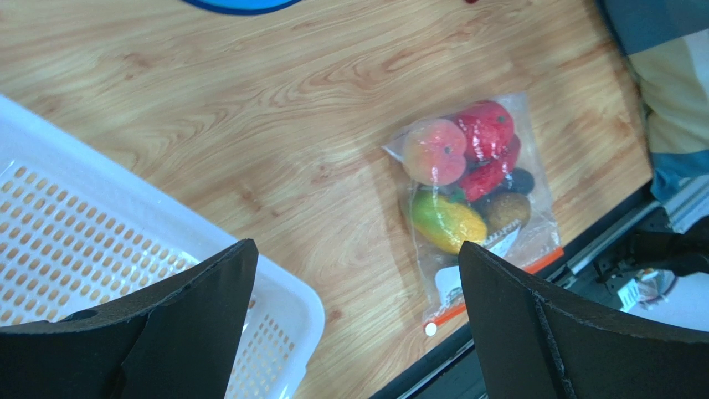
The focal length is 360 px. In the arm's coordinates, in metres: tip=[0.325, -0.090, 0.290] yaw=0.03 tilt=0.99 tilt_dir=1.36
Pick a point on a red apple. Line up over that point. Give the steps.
Red apple: at (485, 129)
Where the gripper would land: (276, 235)
Gap right in the picture ~ 0.235 m
Gap up in the picture ~ 0.130 m
Picture right, in the arm's axes = (cos(yaw), sin(yaw)) = (cos(0.03), sin(0.03)) = (1.000, 0.030)
Picture up, in the arm's axes = (-sin(yaw), cos(yaw)) = (-0.030, 1.000)
Move = gap right * picture right + gap up * picture up = 0.235 * (1.000, 0.030) + 0.130 * (-0.030, 1.000) = (0.231, 0.137) m
New position = tip + move = (0.325, -0.090) + (0.231, 0.137) = (0.556, 0.047) m
Length of the move = sqrt(0.231**2 + 0.137**2) = 0.269 m
Already lined up (within 0.02 m)? 0.269 >= 0.02, so no
